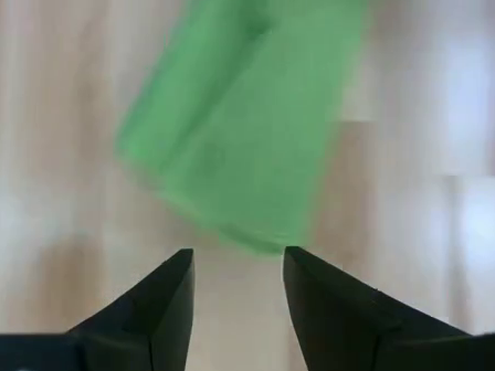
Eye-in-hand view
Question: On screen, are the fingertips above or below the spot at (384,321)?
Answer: above

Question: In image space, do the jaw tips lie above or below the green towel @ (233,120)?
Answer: below

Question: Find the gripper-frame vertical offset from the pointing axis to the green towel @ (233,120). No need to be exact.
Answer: up 0.03 m

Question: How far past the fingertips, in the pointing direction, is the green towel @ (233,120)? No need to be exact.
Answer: 0.07 m

